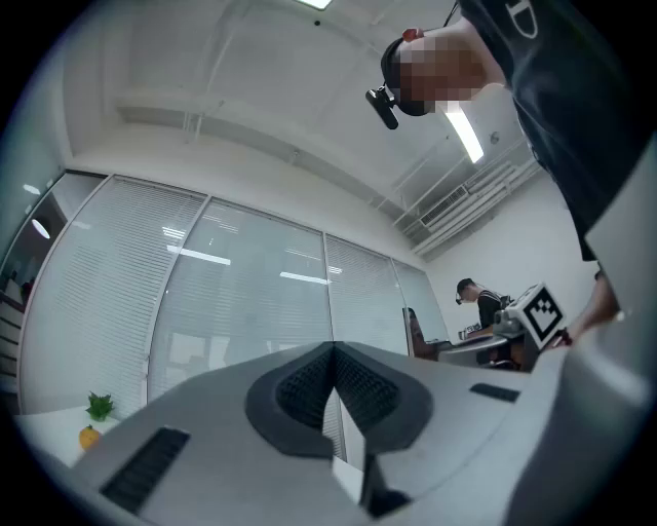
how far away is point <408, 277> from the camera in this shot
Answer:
2.29 m
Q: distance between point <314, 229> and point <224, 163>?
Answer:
1.37 m
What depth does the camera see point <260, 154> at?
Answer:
1.91 m
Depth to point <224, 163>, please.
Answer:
1.45 m
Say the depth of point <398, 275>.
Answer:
2.15 m
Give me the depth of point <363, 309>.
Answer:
1.42 m
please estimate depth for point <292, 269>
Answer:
1.25 m
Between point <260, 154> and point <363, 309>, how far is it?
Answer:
2.51 m
